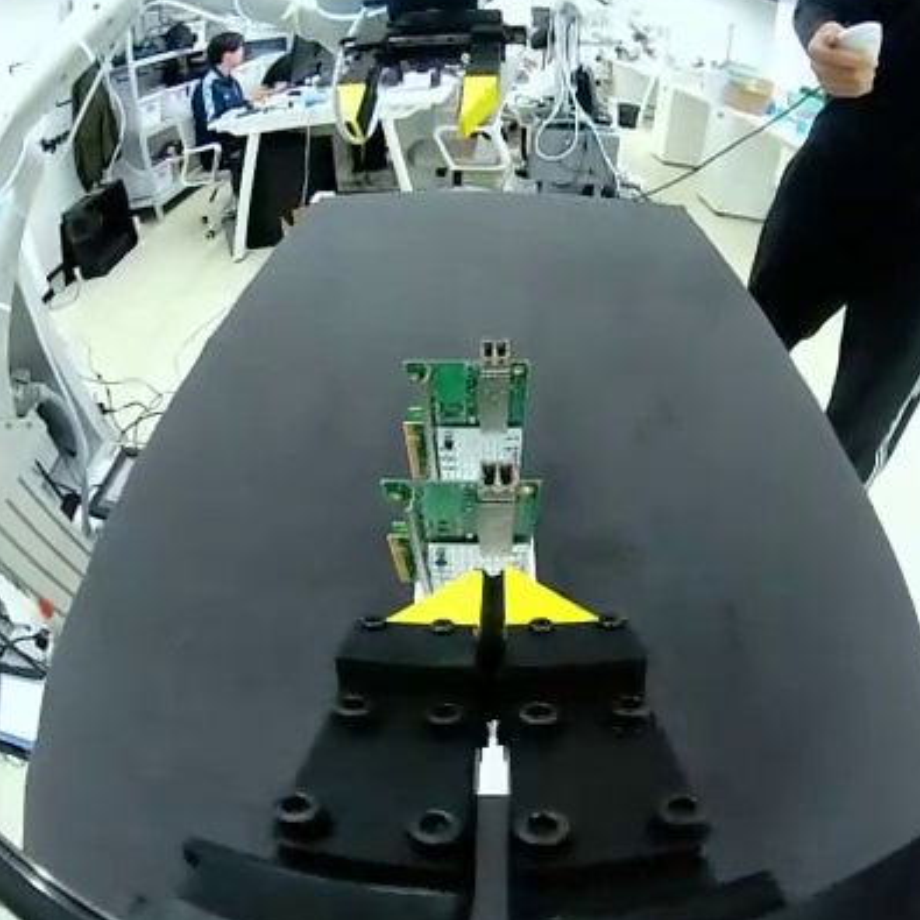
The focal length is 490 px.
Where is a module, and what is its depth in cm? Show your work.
Location: (469, 422)
Edge pixels: (408, 411), (525, 411)
Span in pixels = 525 - 408 = 117 px
True span ≈ 6.4 cm
Depth = focal length * true span / span in pixels = 490 * 6.4 / 117 = 26.8 cm
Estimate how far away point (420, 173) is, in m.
2.468
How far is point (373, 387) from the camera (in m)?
0.449
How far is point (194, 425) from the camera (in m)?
0.404
